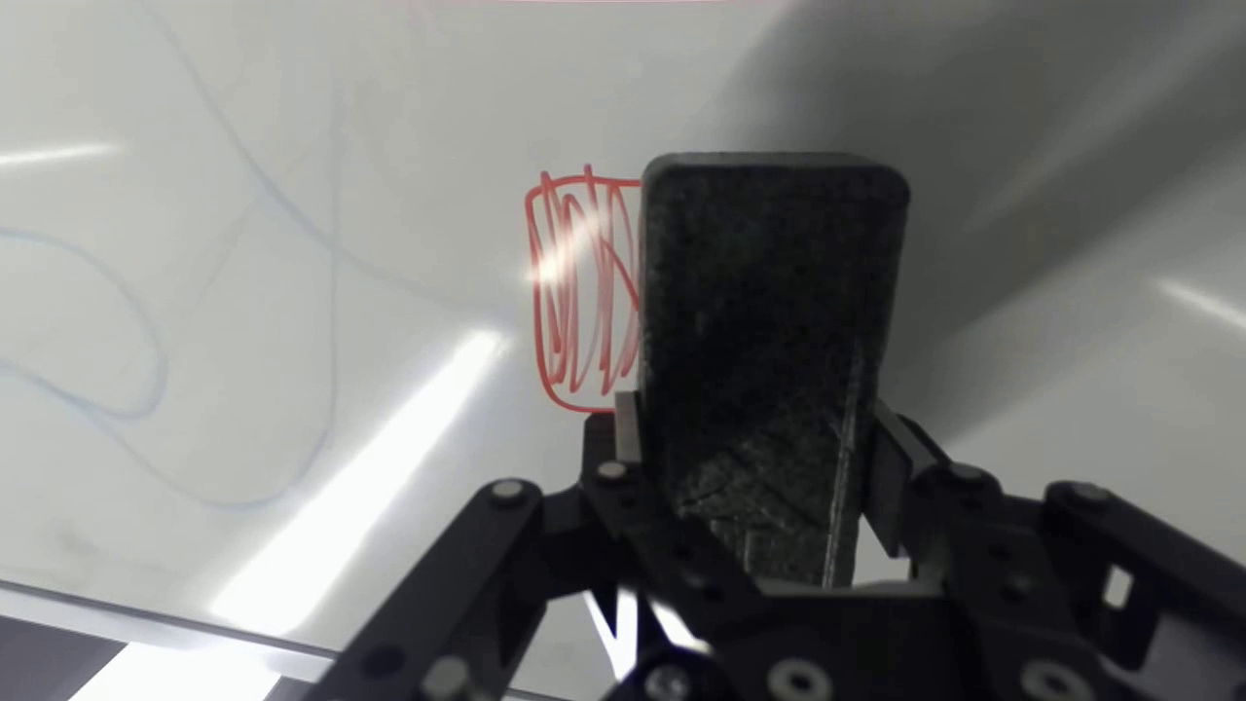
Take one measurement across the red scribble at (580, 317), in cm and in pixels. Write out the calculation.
Actual size ~ 7.8 cm
Edges: (579, 412), (582, 172)
Size in pixels = sqrt((582 - 579)**2 + (412 - 172)**2) = 240 px
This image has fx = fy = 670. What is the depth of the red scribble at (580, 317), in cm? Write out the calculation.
Distance from the camera = focal length * actual size / size in pixels = 670 * 7.8 / 240 = 21.8 cm
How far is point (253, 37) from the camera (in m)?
0.19
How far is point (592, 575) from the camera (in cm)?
12.2
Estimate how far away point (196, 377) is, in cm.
23.5
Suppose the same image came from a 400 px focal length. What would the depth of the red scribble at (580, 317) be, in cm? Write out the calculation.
Distance from the camera = focal length * actual size / size in pixels = 400 * 7.8 / 240 = 13.0 cm
